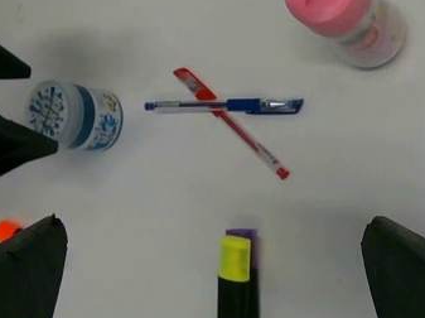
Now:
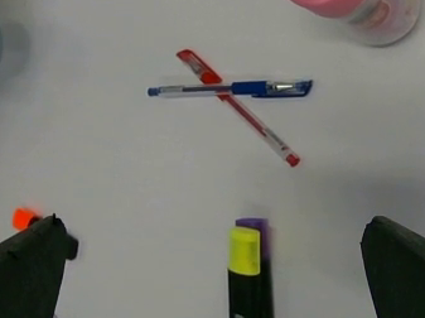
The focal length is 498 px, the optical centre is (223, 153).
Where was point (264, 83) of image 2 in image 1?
[257, 101]
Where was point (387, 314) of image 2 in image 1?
on the gripper
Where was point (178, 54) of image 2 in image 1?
[174, 72]
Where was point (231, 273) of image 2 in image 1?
[221, 279]
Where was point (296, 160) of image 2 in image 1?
[286, 174]
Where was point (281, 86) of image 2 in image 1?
[274, 103]
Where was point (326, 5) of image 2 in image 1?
[326, 24]
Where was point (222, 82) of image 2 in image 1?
[217, 99]
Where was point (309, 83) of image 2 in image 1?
[300, 102]
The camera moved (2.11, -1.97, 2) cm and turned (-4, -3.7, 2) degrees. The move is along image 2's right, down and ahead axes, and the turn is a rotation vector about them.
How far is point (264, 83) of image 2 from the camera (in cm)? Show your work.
Match in image 1: (257, 101)
Lens distortion: small
Corrected for the turn = (257, 101) rotated by (4, 3.7, -2) degrees = (288, 63)
Shift in x = 288 - 264 = 24 px
Pixels from centre = 288 - 223 = 65 px
Depth = (focal length * move right - pixels from centre * move ahead) / shift = (498 * 2.11 - 65 * 2) / 24 = (1050.78 - 130) / 24 = 920.78 / 24 = 38.4 cm
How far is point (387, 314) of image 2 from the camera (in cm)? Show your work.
Match in image 1: it moves with the camera, so can't triangulate
Depth: about 12.8 cm
